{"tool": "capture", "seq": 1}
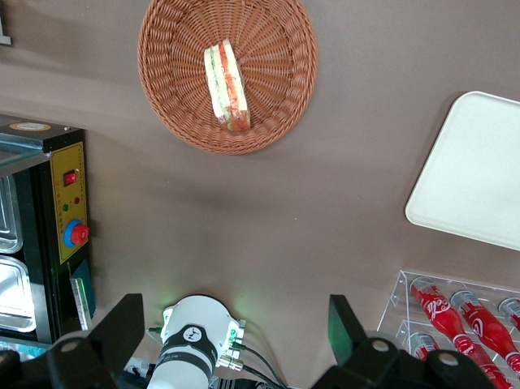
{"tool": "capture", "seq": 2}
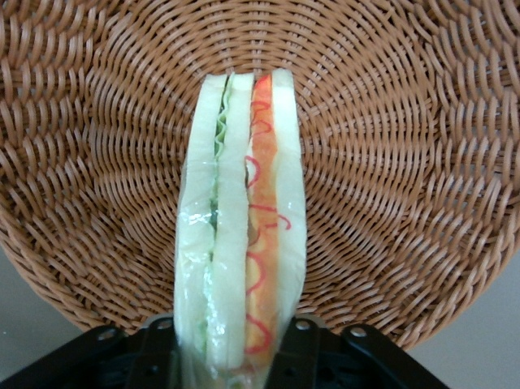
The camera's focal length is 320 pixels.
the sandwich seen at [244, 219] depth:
12.4 cm
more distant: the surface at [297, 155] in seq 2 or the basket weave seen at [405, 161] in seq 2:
The basket weave seen at [405, 161] in seq 2
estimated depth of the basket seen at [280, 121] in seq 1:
55.7 cm
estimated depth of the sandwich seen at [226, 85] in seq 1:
47.9 cm
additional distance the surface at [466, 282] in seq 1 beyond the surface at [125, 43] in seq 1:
13.3 cm
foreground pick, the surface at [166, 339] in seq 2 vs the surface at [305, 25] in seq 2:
The surface at [166, 339] in seq 2
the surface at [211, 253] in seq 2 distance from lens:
11.8 cm
